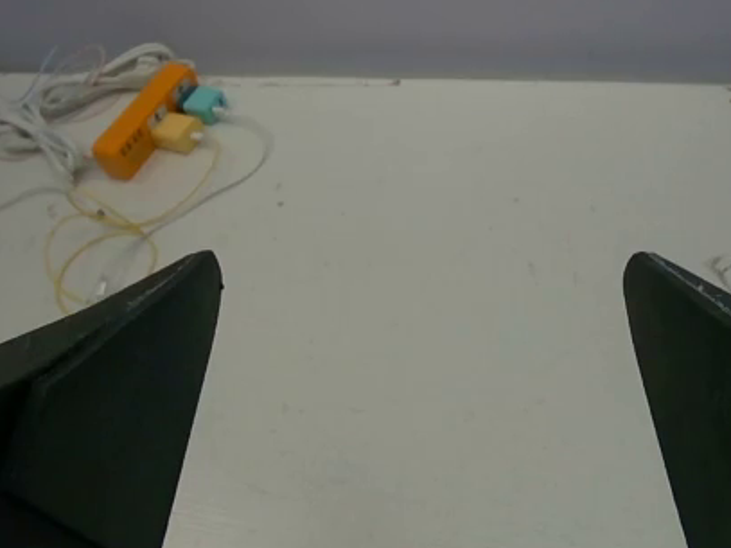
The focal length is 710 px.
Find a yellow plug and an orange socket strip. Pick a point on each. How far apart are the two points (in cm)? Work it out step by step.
Yellow plug: pixel (180, 132), depth ≈ 80.5 cm
Orange socket strip: pixel (123, 146), depth ≈ 77.3 cm
Difference in the image plane ≈ 5.5 cm
Depth difference = 80.5 − 77.3 = 3.2 cm
Total distance = √(difference in the image plane² + depth difference²) = √(5.5² + 3.2²) = 6.4 cm
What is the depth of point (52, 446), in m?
0.08
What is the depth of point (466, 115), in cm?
80.6
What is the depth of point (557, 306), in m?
0.63
